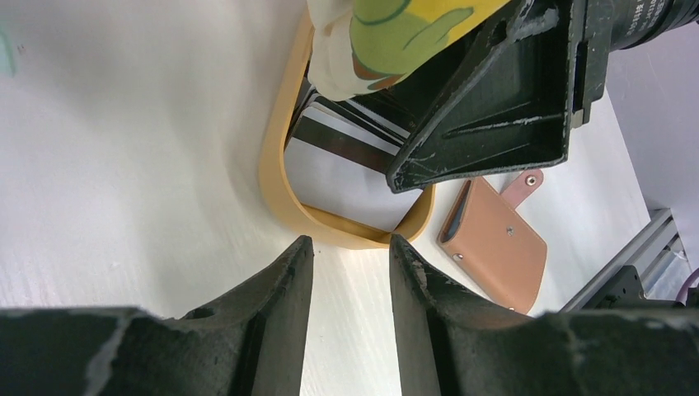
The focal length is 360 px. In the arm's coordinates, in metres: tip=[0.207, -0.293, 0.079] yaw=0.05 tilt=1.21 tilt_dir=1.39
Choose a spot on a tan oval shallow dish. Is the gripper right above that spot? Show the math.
Tan oval shallow dish: at (333, 230)
Spot straight below the gripper: (286, 258)
Gap right in the picture ≈ 0.006 m
Gap up in the picture ≈ 0.010 m
Picture right, in the arm's axes = (cos(yaw), sin(yaw)) = (cos(0.05), sin(0.05)) = (0.999, 0.050)
Picture up, in the arm's axes = (-sin(yaw), cos(yaw)) = (-0.050, 0.999)
Move = gap right * picture right + gap up * picture up = 0.006 * (0.999, 0.050) + 0.010 * (-0.050, 0.999) = (0.005, 0.010) m
Goal = tip + move = (0.207, -0.293) + (0.005, 0.010) = (0.212, -0.283) m
Length of the move = sqrt(0.005^2 + 0.010^2) = 0.011 m
Lined up (within 0.02 m)? 0.011 < 0.02, so yes
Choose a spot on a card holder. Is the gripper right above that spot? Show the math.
Card holder: at (491, 242)
Spot straight below the gripper: (286, 258)
Gap right in the picture ≈ 0.164 m
Gap up in the picture ≈ 0.018 m
Picture right, in the arm's axes = (cos(yaw), sin(yaw)) = (cos(0.05), sin(0.05)) = (0.999, 0.050)
Picture up, in the arm's axes = (-sin(yaw), cos(yaw)) = (-0.050, 0.999)
Move = gap right * picture right + gap up * picture up = 0.164 * (0.999, 0.050) + 0.018 * (-0.050, 0.999) = (0.163, 0.026) m
Goal = tip + move = (0.207, -0.293) + (0.163, 0.026) = (0.370, -0.267) m
Length of the move = sqrt(0.163^2 + 0.026^2) = 0.165 m
Lined up (within 0.02 m)? 0.165 >= 0.02, so no
